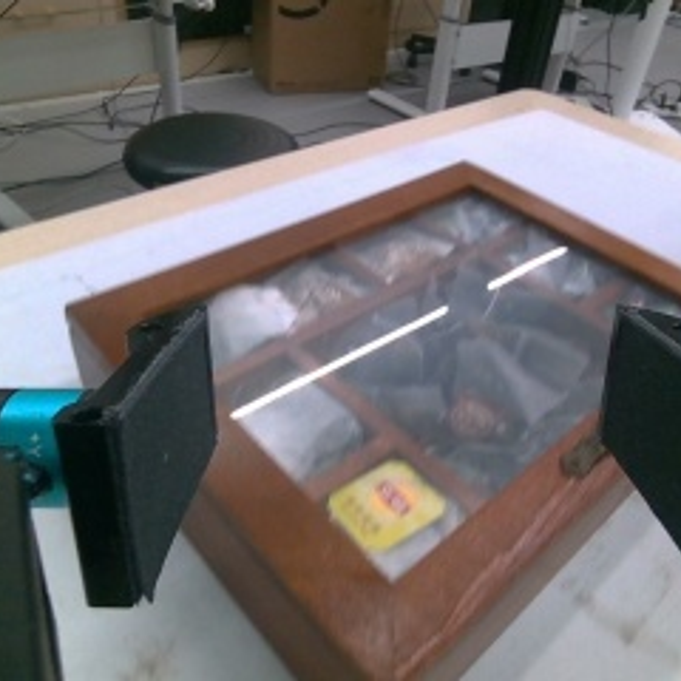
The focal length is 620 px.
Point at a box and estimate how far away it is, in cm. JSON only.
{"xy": [319, 38], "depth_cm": 249.3}
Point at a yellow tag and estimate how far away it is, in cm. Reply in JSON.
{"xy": [387, 503], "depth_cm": 20.2}
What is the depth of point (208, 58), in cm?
260.6
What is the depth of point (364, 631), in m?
0.167
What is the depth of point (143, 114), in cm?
228.6
